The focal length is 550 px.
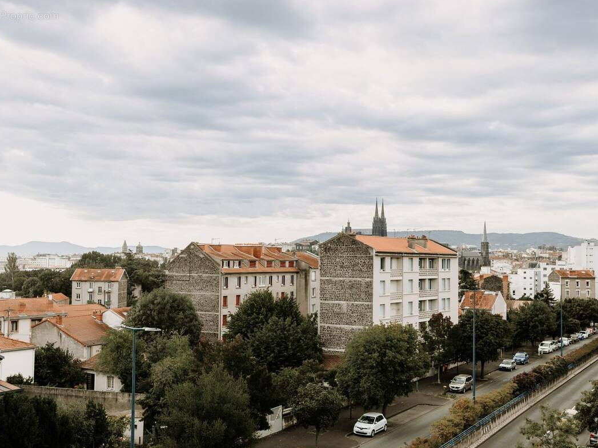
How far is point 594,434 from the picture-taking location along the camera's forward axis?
30896 millimetres

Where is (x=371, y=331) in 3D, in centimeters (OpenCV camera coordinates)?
(541, 806, 4109)

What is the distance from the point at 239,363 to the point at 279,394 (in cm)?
335

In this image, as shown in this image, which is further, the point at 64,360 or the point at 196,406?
the point at 64,360

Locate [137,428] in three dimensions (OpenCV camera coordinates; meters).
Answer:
(-10.35, 13.11, 35.38)

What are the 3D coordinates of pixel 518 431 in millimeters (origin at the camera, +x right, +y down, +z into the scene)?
(14208, 13443, 35671)

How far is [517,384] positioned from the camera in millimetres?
42036

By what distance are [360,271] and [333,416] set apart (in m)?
23.2

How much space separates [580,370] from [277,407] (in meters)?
37.8

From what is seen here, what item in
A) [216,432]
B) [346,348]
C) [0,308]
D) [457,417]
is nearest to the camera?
[216,432]

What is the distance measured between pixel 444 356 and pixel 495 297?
29.0 meters

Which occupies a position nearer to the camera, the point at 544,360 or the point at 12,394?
the point at 12,394

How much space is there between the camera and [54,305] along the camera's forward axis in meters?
62.5

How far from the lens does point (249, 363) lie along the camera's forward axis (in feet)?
108

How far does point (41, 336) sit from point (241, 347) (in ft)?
86.0

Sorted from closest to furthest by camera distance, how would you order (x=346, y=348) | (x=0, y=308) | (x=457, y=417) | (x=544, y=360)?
1. (x=457, y=417)
2. (x=346, y=348)
3. (x=0, y=308)
4. (x=544, y=360)

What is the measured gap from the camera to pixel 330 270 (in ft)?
186

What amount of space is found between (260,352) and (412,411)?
13.3 metres

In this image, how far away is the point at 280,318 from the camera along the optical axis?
4969 centimetres

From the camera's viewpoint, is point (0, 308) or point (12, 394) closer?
point (12, 394)

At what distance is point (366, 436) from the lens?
3553cm

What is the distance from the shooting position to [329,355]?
2172 inches

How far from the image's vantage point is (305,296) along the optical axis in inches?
2979
